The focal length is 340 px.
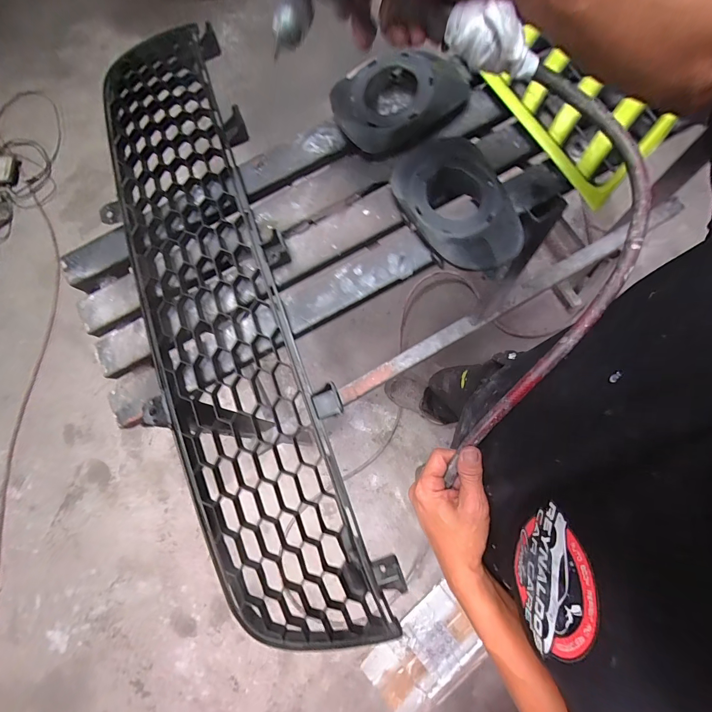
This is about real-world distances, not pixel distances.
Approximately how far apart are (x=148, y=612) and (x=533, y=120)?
5.782 ft

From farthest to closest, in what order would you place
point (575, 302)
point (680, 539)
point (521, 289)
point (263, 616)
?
point (575, 302)
point (521, 289)
point (263, 616)
point (680, 539)

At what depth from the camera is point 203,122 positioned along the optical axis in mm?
516

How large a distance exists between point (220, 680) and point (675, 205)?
199.3 centimetres

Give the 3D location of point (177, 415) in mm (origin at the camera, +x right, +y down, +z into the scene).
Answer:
(-216, 73, 413)

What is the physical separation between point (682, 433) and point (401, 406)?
3.826ft

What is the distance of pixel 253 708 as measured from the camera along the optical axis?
3.905 feet

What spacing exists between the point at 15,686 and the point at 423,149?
6.948ft

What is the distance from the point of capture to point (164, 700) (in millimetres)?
1176

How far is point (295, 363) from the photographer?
1.390ft

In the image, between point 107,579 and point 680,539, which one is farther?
point 107,579

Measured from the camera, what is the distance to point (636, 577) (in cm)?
16.8

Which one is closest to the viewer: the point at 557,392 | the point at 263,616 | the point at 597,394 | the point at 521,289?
the point at 597,394

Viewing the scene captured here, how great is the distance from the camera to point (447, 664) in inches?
43.93

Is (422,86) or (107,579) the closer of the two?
(422,86)

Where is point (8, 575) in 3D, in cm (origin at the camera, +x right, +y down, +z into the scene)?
(-135.2, 85.5, 132.5)

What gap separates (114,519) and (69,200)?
4.593 feet

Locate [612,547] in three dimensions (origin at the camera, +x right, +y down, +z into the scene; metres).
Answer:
(0.137, 0.103, 0.183)

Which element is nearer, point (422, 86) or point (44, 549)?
point (422, 86)

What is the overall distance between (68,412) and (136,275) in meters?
1.306

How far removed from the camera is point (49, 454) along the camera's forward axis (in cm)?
135.9

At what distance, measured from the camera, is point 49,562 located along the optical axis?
128.8 centimetres

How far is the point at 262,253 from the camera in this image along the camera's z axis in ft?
1.479
